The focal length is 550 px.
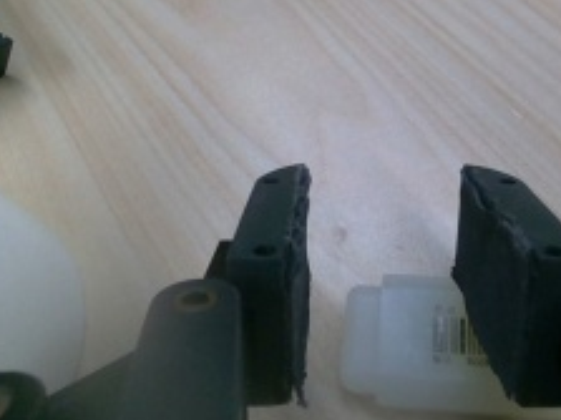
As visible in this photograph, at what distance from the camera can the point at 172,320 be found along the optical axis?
0.067 metres

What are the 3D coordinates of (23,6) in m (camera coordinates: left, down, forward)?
(0.091, -0.073, 0.200)

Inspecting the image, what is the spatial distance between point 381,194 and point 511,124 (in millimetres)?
39

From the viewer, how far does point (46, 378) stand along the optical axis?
0.122 metres

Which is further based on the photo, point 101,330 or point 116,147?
point 116,147

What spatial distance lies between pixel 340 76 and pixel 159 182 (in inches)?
2.30

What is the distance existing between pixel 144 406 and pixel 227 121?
110mm

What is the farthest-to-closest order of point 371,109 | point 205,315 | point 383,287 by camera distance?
point 371,109 > point 383,287 > point 205,315

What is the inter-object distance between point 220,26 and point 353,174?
0.234 ft

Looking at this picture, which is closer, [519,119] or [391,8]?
[519,119]

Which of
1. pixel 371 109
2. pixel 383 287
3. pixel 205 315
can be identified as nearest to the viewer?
pixel 205 315

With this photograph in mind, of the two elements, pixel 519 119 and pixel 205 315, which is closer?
pixel 205 315

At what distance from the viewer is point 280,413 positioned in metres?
0.118

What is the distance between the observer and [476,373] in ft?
0.343

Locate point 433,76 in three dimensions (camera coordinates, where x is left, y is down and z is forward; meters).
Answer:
(-0.043, -0.037, 0.147)

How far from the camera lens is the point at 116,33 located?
18.3 centimetres

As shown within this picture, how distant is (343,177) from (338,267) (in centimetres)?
2.5

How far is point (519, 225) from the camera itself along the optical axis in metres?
0.073

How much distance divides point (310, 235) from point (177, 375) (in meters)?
0.079

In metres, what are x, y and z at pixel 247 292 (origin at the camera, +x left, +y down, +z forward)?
(0.004, 0.011, 0.074)

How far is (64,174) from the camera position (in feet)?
0.526

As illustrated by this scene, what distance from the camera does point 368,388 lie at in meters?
0.115

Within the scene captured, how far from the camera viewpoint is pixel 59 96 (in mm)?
175
